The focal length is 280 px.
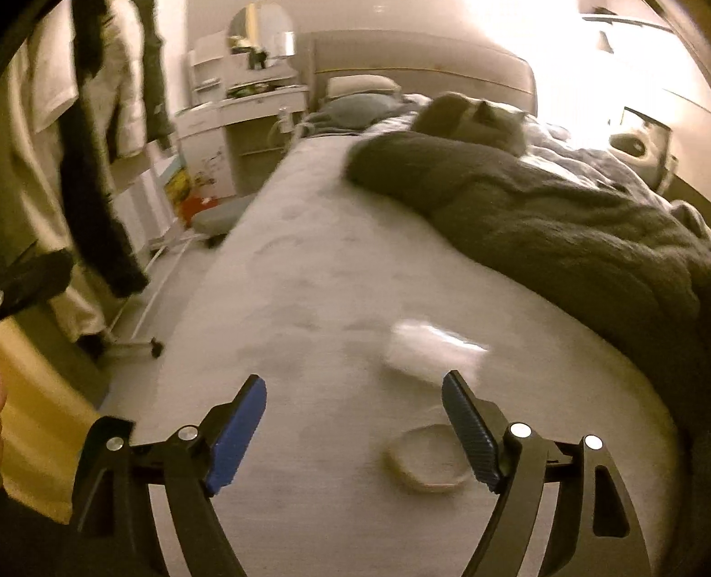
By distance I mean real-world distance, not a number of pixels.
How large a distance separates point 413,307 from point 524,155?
316 mm

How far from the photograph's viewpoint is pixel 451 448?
0.132 meters

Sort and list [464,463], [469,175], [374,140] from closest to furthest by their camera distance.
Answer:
[464,463] < [469,175] < [374,140]

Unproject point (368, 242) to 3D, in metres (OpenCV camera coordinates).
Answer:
(0.014, -0.052, 0.307)

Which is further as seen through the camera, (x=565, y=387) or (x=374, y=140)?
(x=374, y=140)

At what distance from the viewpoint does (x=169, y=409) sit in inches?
6.09

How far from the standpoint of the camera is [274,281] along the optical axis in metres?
0.263

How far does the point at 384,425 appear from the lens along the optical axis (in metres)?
0.147

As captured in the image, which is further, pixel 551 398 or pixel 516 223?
pixel 516 223

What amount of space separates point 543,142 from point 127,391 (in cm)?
185.6

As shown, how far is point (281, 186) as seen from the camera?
0.500 m

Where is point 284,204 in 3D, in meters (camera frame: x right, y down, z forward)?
(-0.113, -0.134, 0.422)

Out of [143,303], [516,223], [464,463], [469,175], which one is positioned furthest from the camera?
[143,303]

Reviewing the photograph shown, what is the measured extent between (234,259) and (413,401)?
25.7 centimetres

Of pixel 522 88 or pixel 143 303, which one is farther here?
pixel 522 88

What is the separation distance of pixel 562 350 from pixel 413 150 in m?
0.279

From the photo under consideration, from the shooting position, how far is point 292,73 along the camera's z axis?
1295 millimetres

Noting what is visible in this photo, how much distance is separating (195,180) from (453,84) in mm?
1641

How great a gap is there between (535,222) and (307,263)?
0.785 feet

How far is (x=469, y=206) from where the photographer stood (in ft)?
0.901

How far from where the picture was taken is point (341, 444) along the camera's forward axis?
0.139 metres

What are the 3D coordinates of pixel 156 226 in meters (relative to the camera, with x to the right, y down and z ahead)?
(-0.991, -0.322, 1.116)

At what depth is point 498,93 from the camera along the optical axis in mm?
1275
